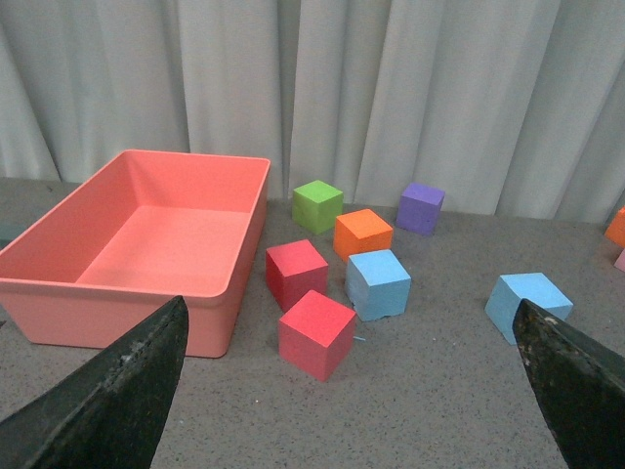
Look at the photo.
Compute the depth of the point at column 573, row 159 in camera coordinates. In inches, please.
25.6 inches
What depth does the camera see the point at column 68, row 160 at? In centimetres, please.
74.3 centimetres
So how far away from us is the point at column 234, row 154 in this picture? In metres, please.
0.703 metres
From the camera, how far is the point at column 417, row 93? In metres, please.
0.604 metres
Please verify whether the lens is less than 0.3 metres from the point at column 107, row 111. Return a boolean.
False
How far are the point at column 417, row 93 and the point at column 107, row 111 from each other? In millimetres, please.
537 millimetres
